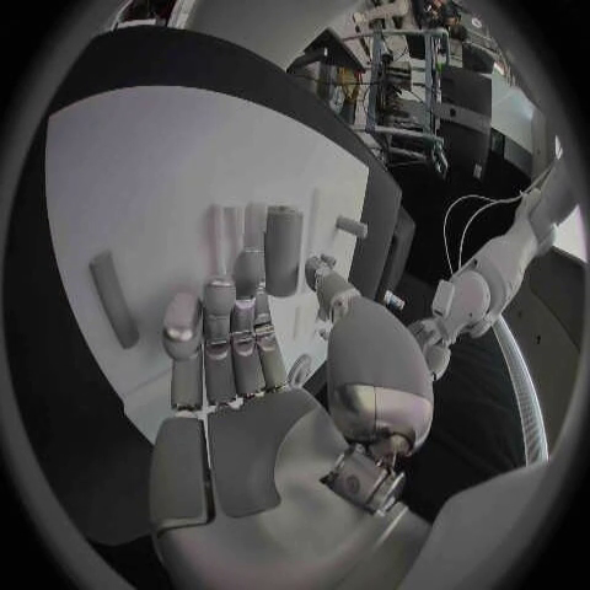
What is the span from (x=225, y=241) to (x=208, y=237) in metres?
0.015

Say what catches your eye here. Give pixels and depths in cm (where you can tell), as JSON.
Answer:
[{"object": "grey cylinder", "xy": [283, 251], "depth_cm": 13.7}, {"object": "long grey bar", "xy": [113, 299]}]

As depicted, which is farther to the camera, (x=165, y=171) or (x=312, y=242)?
(x=312, y=242)

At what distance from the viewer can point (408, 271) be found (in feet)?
7.869

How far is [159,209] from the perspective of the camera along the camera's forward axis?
8.2 cm

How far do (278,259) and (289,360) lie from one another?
0.183 meters

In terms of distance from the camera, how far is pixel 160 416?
118 mm

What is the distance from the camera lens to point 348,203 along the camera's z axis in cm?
24.1

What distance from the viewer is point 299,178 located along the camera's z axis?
0.515ft

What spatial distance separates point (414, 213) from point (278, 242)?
9.928 ft

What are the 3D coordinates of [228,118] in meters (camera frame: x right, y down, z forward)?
(-0.046, -0.105, 0.090)

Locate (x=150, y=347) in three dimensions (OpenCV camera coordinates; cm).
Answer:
(-11.2, 3.4, 10.1)

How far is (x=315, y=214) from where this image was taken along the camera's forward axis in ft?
0.625

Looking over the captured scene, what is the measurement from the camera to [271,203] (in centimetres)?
14.4

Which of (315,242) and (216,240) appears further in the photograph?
(315,242)

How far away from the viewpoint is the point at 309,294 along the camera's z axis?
241 mm

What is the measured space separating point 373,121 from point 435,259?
2.203 meters
